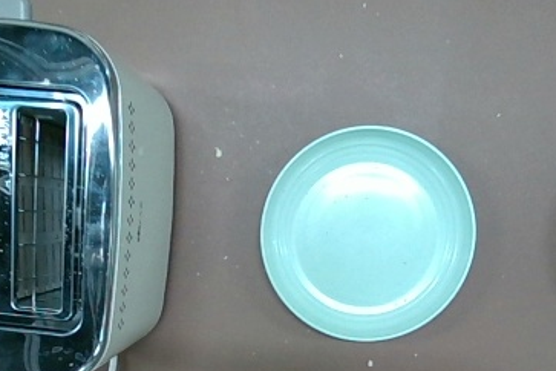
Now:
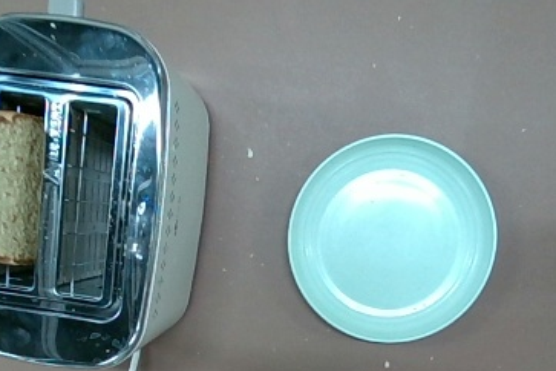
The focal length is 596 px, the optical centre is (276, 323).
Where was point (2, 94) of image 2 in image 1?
out of view
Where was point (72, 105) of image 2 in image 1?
[20, 111]
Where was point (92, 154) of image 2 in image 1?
[49, 161]
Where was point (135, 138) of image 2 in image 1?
[86, 143]
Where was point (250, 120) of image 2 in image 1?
[216, 118]
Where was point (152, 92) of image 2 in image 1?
[101, 94]
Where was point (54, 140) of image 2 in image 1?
[3, 149]
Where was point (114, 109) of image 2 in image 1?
[63, 114]
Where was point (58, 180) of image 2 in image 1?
[10, 190]
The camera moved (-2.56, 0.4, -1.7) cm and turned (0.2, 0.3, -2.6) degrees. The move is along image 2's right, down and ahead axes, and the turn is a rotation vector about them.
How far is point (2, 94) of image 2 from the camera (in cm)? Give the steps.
In image 1: out of view, so can't triangulate
Depth: about 41.5 cm
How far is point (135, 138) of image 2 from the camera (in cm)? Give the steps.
In image 1: (86, 143)
Lens distortion: small
Without the rotation = (86, 143) rotated by (-0.2, -0.3, 2.6) degrees = (91, 136)
Shift in x = 91 - 135 = -44 px
Pixels from centre = 91 - 276 = -185 px
Depth = (focal length * move right - pixels from centre * move ahead) / shift = (596 * (-2.56) - (-185) * (-1.7)) / (-44) = (-1525.76 - 314.5) / (-44) = -1840.26 / (-44) = 41.8 cm
